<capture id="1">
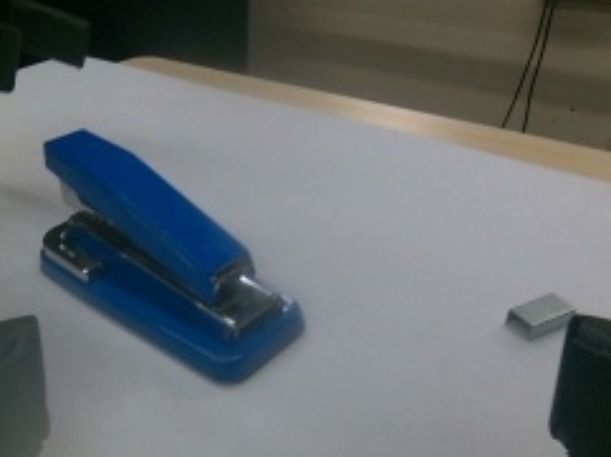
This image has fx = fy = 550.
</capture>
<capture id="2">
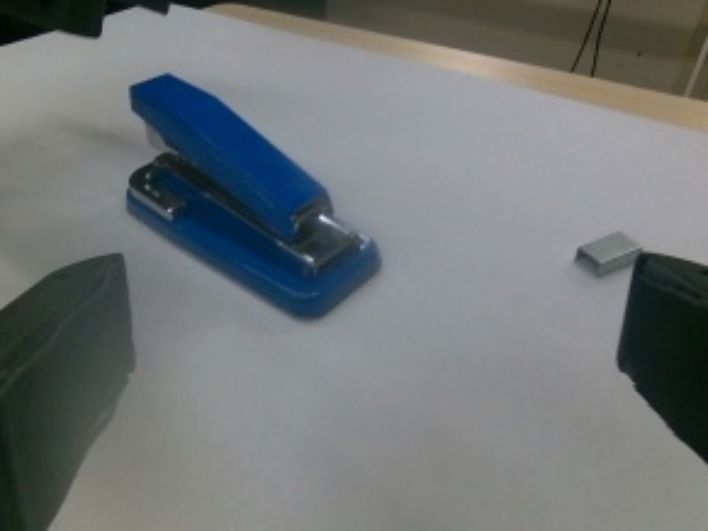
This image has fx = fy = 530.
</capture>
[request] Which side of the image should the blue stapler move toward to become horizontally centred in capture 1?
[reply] Right.
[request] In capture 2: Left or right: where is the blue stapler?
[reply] Left.
